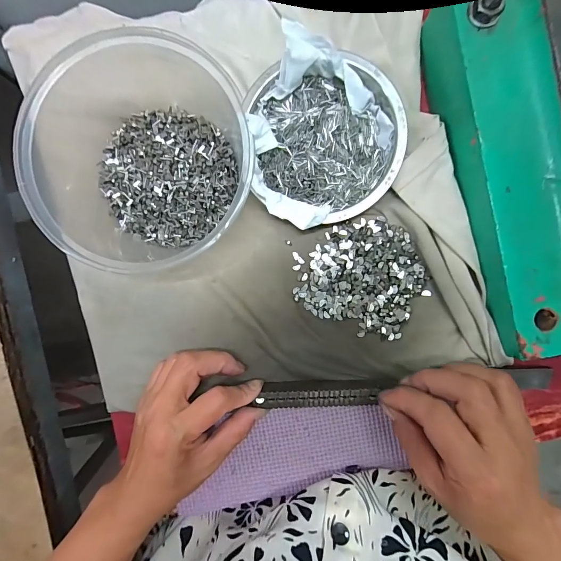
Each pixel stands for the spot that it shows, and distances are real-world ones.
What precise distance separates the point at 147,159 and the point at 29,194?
0.078 meters

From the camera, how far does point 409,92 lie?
0.818ft

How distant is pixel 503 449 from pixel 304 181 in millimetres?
216

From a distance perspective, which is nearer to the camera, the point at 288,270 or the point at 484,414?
the point at 484,414

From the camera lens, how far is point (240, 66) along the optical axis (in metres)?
0.258

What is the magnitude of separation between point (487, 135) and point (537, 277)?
0.099 metres

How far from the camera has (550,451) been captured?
100.6 centimetres

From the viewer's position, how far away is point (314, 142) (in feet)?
0.828

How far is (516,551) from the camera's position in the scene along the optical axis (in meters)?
0.205

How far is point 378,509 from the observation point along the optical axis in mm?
228

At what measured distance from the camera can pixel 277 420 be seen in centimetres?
26.8

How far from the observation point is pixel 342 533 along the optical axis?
0.223 m

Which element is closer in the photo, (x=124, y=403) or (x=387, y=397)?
(x=387, y=397)

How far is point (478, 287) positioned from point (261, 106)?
209mm

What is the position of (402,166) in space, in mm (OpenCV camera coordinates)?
(89, -83, 237)

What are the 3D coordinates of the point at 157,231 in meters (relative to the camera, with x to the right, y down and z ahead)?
(-0.097, -0.039, 0.256)

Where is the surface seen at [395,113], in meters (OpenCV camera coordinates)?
(0.083, -0.120, 0.234)

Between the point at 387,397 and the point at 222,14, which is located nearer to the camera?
the point at 387,397

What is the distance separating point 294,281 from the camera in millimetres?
260

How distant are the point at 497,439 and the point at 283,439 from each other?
0.153 meters

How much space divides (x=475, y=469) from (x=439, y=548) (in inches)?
3.49

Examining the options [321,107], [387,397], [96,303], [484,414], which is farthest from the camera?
[96,303]

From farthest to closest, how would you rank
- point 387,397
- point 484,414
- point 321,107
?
point 321,107, point 387,397, point 484,414
